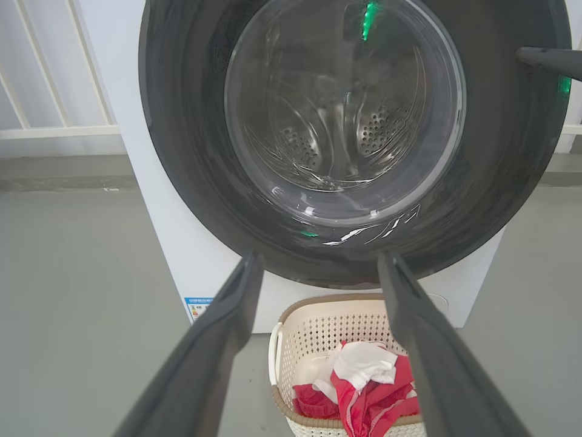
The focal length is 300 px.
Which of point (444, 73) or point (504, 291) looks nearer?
point (444, 73)

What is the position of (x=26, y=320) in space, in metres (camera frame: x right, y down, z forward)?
(-0.569, 0.219, 0.658)

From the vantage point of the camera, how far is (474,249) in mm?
439

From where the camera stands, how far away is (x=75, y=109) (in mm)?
1254

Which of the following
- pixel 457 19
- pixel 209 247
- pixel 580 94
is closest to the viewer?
pixel 457 19

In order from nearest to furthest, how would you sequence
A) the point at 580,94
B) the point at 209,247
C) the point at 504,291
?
the point at 209,247, the point at 504,291, the point at 580,94

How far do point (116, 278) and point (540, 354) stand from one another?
102.7 cm

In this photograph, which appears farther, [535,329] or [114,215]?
[114,215]

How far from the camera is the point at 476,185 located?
16.30 inches

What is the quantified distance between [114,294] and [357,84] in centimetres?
70.1

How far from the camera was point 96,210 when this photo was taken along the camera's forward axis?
102.7cm

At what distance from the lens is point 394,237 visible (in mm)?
460

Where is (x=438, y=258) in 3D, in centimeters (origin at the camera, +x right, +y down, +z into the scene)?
(23.7, 6.4, 44.9)

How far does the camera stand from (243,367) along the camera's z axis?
566mm

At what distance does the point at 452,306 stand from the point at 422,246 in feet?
0.619

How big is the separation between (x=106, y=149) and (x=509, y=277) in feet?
5.275

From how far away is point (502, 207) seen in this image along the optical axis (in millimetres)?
408

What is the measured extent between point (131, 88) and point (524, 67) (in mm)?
487

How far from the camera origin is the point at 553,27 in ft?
0.952

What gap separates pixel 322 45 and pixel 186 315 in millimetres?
592

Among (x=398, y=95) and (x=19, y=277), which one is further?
(x=19, y=277)

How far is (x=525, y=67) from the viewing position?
1.075 feet

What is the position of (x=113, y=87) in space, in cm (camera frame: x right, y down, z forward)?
(-22.6, -16.7, 40.1)
